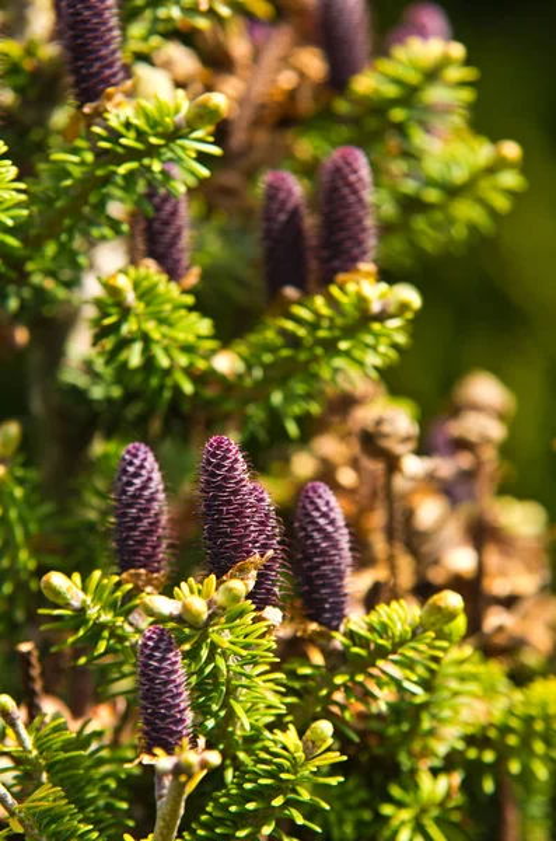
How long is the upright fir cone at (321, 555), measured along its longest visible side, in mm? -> approx. 54mm
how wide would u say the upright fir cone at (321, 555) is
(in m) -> approx. 0.021m
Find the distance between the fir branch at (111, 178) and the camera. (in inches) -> approx. 24.7in
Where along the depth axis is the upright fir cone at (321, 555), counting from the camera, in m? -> approx. 0.600m
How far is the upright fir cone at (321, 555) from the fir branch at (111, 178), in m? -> approx. 0.168m
